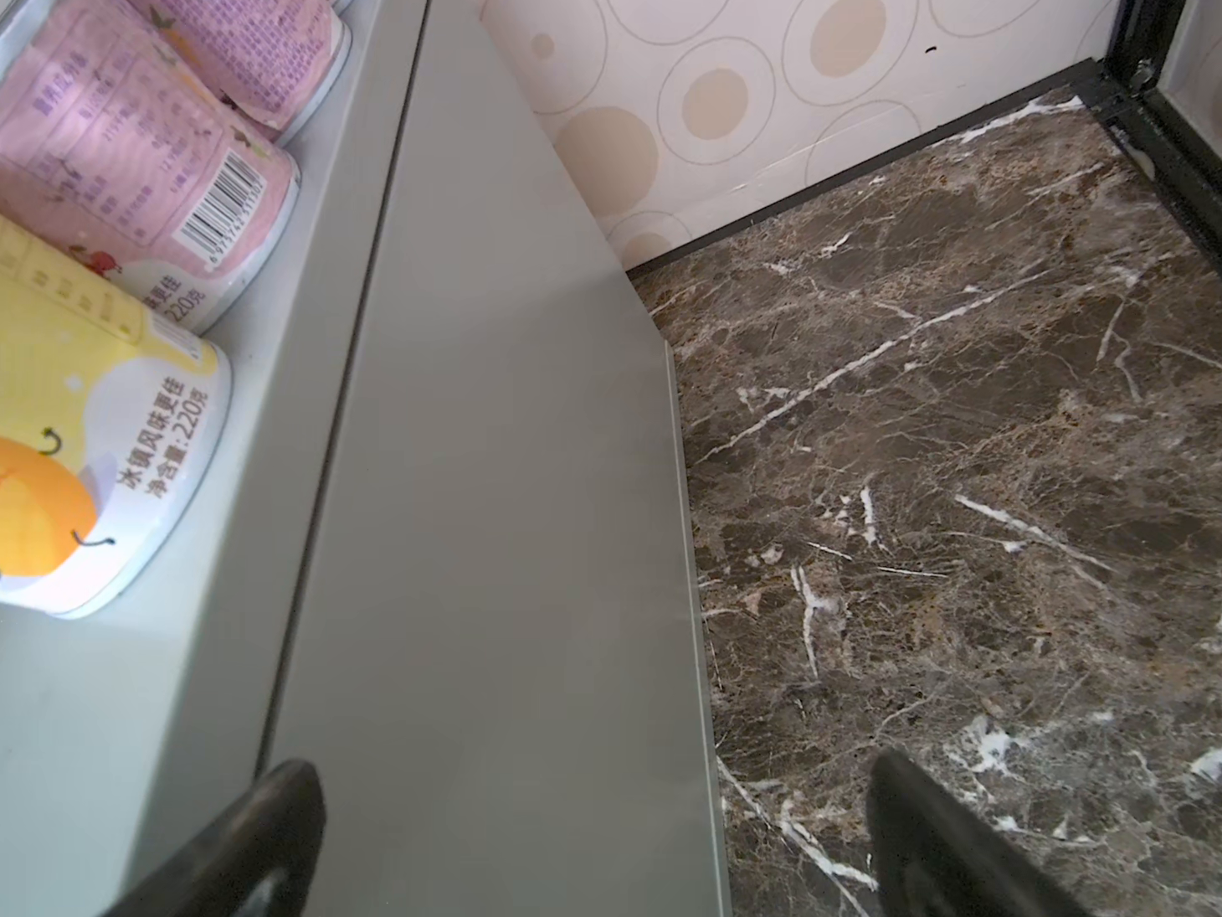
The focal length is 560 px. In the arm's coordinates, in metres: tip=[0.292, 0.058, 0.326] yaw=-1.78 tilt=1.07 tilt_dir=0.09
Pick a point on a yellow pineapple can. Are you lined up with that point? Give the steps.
Yellow pineapple can: at (10, 414)
Where the gripper would land if it went straight down: (838, 804)
Error right in the picture ~ -0.084 m
Error up in the picture ~ 0.057 m
Picture right, in the arm's axes = (cos(yaw), sin(yaw)) = (cos(-1.78), sin(-1.78)) = (-0.208, -0.978)
Picture up, in the arm's axes = (-sin(yaw), cos(yaw)) = (0.978, -0.208)
Move = error right * picture right + error up * picture up = -0.084 * (-0.208, -0.978) + 0.057 * (0.978, -0.208) = (0.073, 0.070) m
New position = tip + move = (0.292, 0.058) + (0.073, 0.070) = (0.365, 0.128) m
Length of the move = sqrt(0.073**2 + 0.070**2) = 0.101 m
Lined up (within 0.02 m)? 0.101 >= 0.02, so no
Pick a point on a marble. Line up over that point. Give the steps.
Marble: at (1048, 525)
Where the gripper would land if it went straight down: (838, 804)
Error right in the picture ~ 0.152 m
Error up in the picture ~ 0.138 m
Picture right, in the arm's axes = (cos(yaw), sin(yaw)) = (cos(-1.78), sin(-1.78)) = (-0.208, -0.978)
Picture up, in the arm's axes = (-sin(yaw), cos(yaw)) = (0.978, -0.208)
Move = error right * picture right + error up * picture up = 0.152 * (-0.208, -0.978) + 0.138 * (0.978, -0.208) = (0.103, -0.177) m
New position = tip + move = (0.292, 0.058) + (0.103, -0.177) = (0.395, -0.119) m
Length of the move = sqrt(0.103**2 + (-0.177)**2) = 0.205 m
Lined up before the move (within 0.02 m)? 0.205 >= 0.02, so no
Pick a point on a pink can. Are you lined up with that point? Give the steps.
Pink can: at (105, 151)
Where the gripper would land if it went straight down: (838, 804)
Error right in the picture ~ -0.092 m
Error up in the picture ~ 0.129 m
Picture right, in the arm's axes = (cos(yaw), sin(yaw)) = (cos(-1.78), sin(-1.78)) = (-0.208, -0.978)
Picture up, in the arm's axes = (-sin(yaw), cos(yaw)) = (0.978, -0.208)
Move = error right * picture right + error up * picture up = -0.092 * (-0.208, -0.978) + 0.129 * (0.978, -0.208) = (0.145, 0.063) m
New position = tip + move = (0.292, 0.058) + (0.145, 0.063) = (0.437, 0.121) m
Length of the move = sqrt(0.145**2 + 0.063**2) = 0.158 m
Lined up (within 0.02 m)? 0.158 >= 0.02, so no
